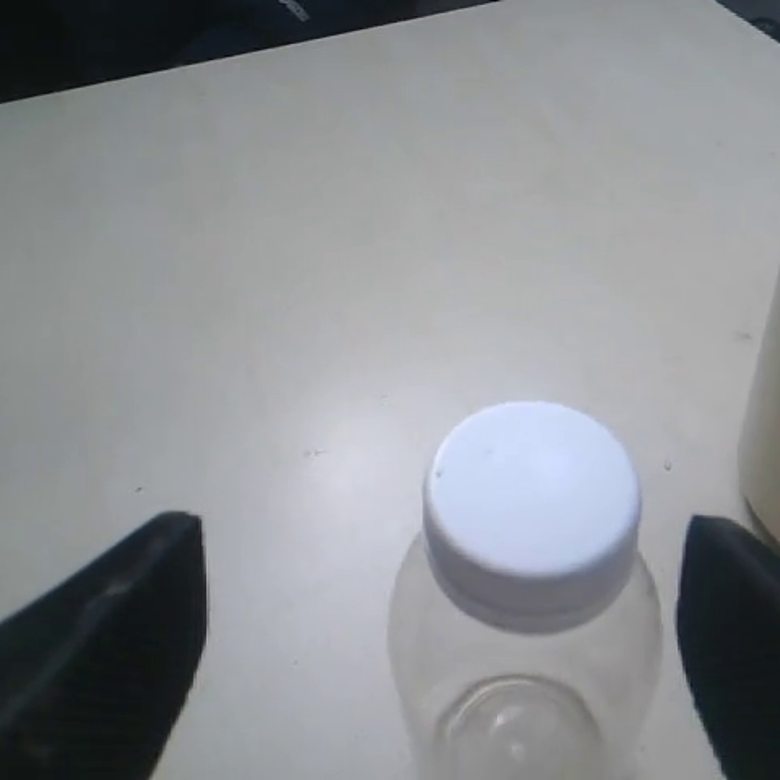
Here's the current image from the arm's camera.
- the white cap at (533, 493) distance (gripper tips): 2 centimetres
